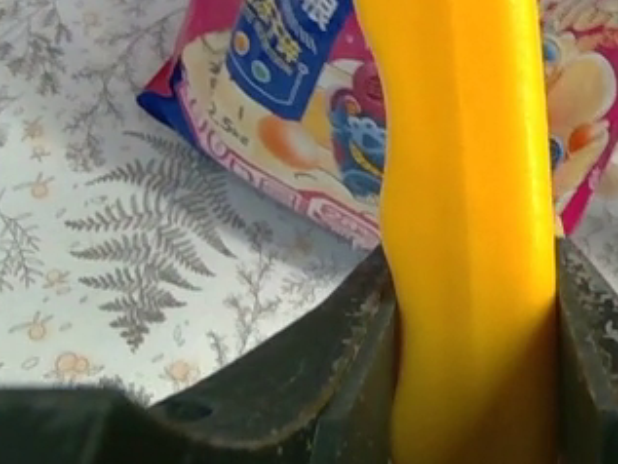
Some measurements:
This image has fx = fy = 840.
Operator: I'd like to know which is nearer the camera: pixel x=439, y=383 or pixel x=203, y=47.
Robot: pixel x=439, y=383
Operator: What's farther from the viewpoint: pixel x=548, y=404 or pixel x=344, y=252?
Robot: pixel x=344, y=252
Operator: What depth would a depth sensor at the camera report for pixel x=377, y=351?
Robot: 10.1 centimeters
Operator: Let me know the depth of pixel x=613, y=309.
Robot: 10.2 centimeters
